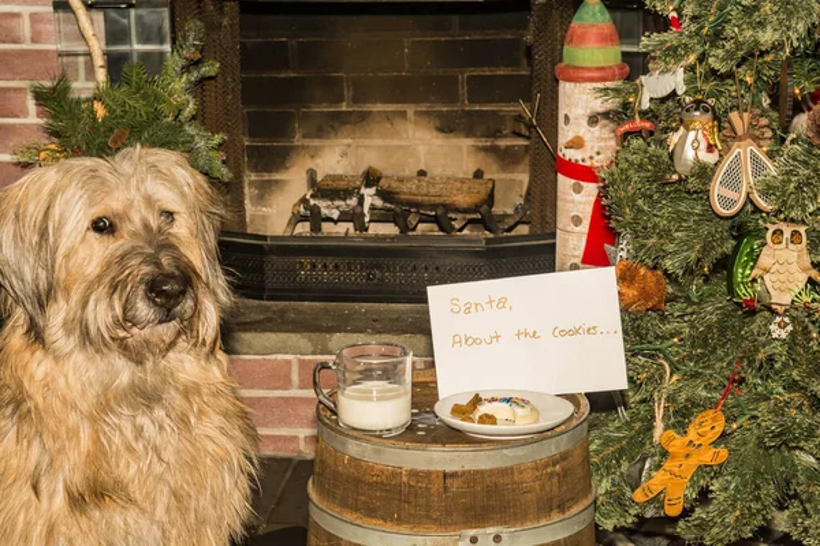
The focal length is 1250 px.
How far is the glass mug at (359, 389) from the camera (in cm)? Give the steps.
Endpoints: (313, 388), (412, 388)
Actual size ≈ 19.1 cm
Apparent size = 412 - 313 = 99 px
Depth = focal length * actual size / apparent size = 1250 * 19.1 / 99 = 241.2 cm
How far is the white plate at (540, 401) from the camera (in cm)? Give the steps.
Endpoints: (433, 410), (575, 410)
Actual size ≈ 27.9 cm
Apparent size = 575 - 433 = 142 px
Depth = focal length * actual size / apparent size = 1250 * 27.9 / 142 = 245.6 cm
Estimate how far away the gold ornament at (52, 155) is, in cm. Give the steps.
Endpoints: (37, 162), (67, 152)
Actual size ≈ 8.5 cm
Apparent size = sqrt((67 - 37)^2 + (162 - 152)^2) = 32 px
Depth = focal length * actual size / apparent size = 1250 * 8.5 / 32 = 332.0 cm
